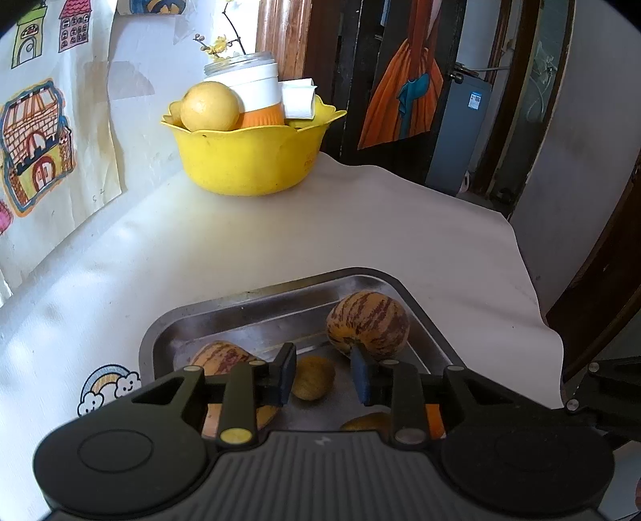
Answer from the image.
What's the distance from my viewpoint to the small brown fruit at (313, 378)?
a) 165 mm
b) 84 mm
a
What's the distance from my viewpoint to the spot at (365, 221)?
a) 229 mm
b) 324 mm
b
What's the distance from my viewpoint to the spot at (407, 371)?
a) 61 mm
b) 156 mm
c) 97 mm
c
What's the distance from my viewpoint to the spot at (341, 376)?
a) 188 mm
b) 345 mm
a
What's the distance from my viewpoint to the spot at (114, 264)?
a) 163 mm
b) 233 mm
b
